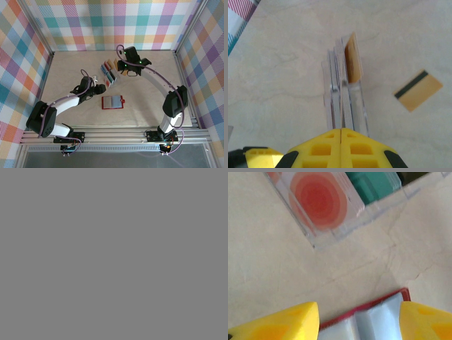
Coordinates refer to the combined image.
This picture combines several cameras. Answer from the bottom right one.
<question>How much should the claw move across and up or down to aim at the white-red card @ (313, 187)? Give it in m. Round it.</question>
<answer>left: 0.03 metres, then up: 0.04 metres</answer>
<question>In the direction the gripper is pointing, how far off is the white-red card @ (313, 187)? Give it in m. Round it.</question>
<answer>0.09 metres</answer>
